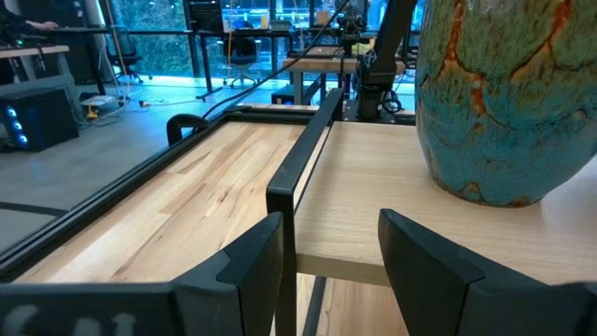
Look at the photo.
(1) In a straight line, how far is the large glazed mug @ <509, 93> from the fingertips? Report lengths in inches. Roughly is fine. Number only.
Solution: 4
